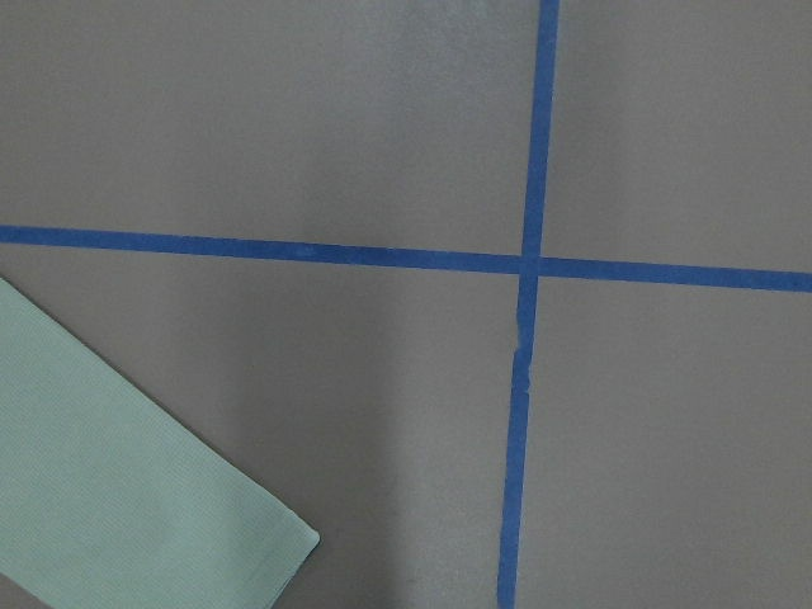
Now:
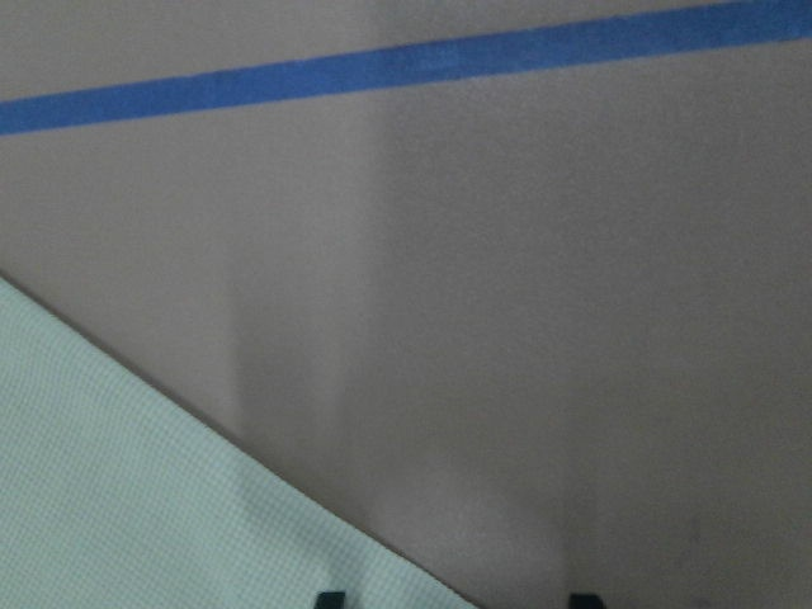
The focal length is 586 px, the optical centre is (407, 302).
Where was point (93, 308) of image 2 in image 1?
[109, 344]
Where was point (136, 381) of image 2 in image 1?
[129, 385]
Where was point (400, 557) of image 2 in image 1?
[259, 485]
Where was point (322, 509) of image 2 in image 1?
[223, 459]
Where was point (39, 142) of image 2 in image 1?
[91, 253]
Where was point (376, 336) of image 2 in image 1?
[260, 376]
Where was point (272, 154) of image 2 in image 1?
[219, 280]
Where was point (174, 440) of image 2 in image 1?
[147, 419]
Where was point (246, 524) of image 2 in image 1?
[181, 465]
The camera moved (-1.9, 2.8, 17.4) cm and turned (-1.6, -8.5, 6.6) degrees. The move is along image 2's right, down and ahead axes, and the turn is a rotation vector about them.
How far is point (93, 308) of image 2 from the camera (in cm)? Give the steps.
Match in image 1: (109, 344)
Lens distortion: small
Corrected for the turn = (109, 344) rotated by (1.6, 8.5, -6.6) degrees = (217, 353)
Parallax in x = 217 - 93 = 124 px
Pixels from centre = 217 - 407 = -190 px
Depth = (focal length * move right - pixels from centre * move ahead) / parallax = (586 * (-1.9) - (-190) * 17.4) / 124 = (-1113.4 - (-3306)) / 124 = 2192.6 / 124 = 17.7 cm
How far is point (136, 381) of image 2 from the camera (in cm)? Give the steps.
Match in image 1: (129, 385)
Lens distortion: small
Corrected for the turn = (129, 385) rotated by (1.6, 8.5, -6.6) degrees = (239, 389)
Parallax in x = 239 - 136 = 103 px
Pixels from centre = 239 - 407 = -168 px
Depth = (focal length * move right - pixels from centre * move ahead) / parallax = (586 * (-1.9) - (-168) * 17.4) / 103 = (-1113.4 - (-2923.2)) / 103 = 1809.8 / 103 = 17.6 cm
